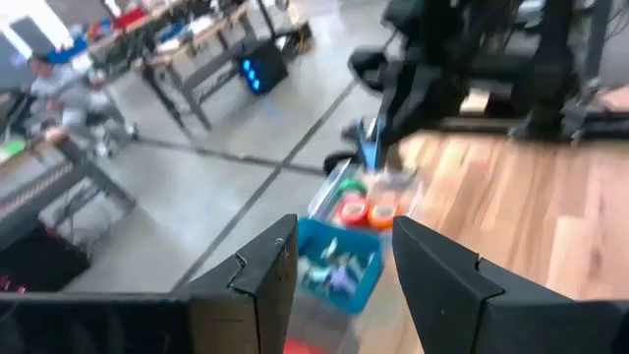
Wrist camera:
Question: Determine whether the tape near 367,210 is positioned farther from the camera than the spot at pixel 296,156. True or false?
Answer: False.

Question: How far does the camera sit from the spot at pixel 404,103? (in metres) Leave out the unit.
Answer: 0.29

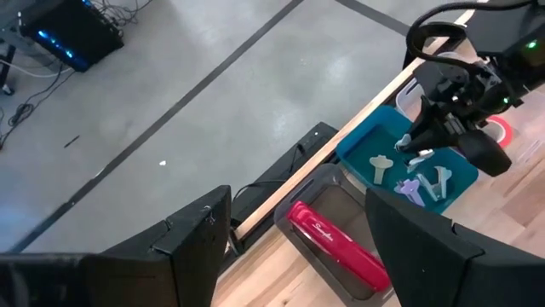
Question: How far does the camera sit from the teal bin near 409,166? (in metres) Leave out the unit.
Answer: 0.48

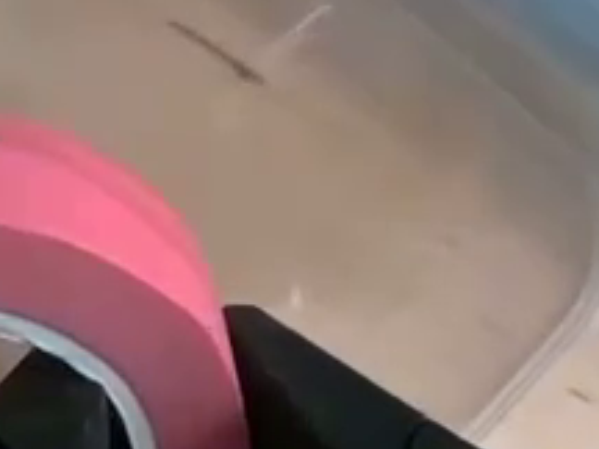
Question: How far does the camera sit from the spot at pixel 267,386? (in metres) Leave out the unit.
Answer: 0.09

